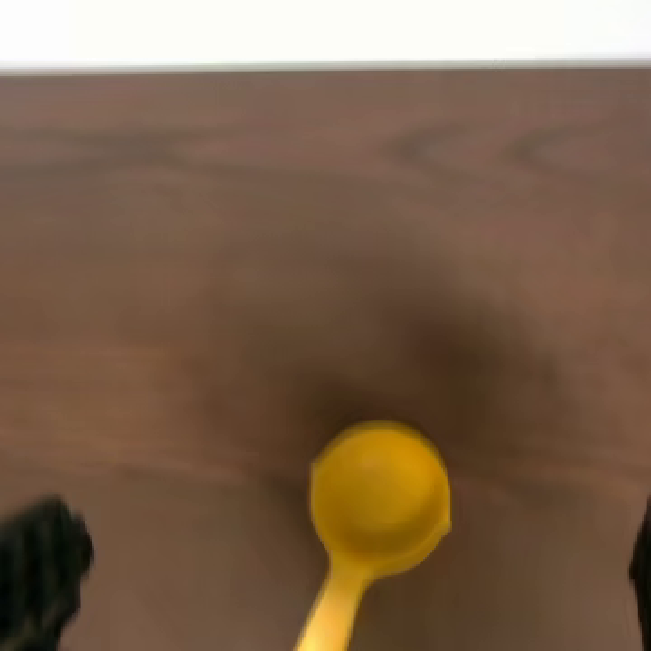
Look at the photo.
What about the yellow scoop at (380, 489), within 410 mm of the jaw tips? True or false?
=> True.
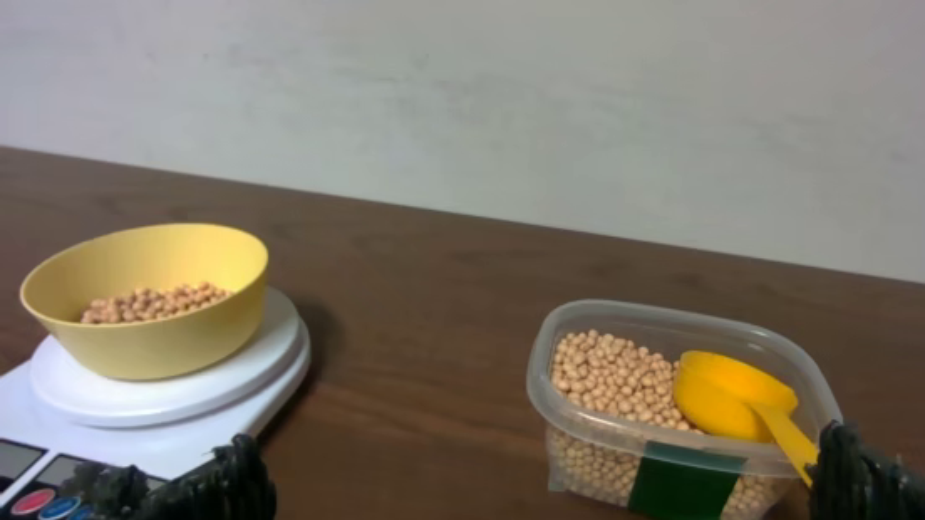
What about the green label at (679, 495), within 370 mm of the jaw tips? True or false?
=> True.
